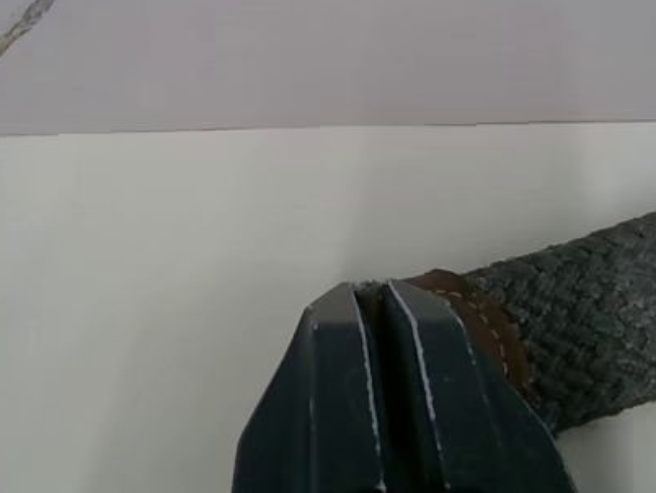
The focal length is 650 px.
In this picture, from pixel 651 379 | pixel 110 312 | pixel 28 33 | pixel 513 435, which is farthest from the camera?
pixel 28 33

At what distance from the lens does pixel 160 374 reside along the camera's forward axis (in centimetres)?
11.7

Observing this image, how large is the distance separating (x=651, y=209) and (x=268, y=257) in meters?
0.072

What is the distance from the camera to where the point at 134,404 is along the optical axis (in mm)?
114

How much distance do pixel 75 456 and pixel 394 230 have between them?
0.234 ft

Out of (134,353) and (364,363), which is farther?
(134,353)

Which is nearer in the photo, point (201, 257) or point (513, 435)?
point (513, 435)

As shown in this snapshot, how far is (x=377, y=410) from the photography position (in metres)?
0.064

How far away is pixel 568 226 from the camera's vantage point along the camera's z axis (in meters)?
0.116

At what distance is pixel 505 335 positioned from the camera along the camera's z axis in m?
0.105

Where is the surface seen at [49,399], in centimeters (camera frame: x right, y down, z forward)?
(-5.2, 2.8, 11.7)

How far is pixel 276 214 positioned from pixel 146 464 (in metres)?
0.056

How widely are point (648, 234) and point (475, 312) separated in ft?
0.113

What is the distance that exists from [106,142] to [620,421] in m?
0.128

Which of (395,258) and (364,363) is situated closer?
(364,363)

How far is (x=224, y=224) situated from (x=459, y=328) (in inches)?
2.85

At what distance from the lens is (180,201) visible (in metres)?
0.142

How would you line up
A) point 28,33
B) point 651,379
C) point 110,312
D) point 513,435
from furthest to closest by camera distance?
point 28,33, point 110,312, point 651,379, point 513,435

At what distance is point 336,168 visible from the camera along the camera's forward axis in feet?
0.461

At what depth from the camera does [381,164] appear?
13.9 centimetres

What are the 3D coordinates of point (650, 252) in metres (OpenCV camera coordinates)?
(0.056, 0.001, 0.111)

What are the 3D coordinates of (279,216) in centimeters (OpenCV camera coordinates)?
(-1.0, -0.6, 13.5)

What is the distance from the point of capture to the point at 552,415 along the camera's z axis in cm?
10.0
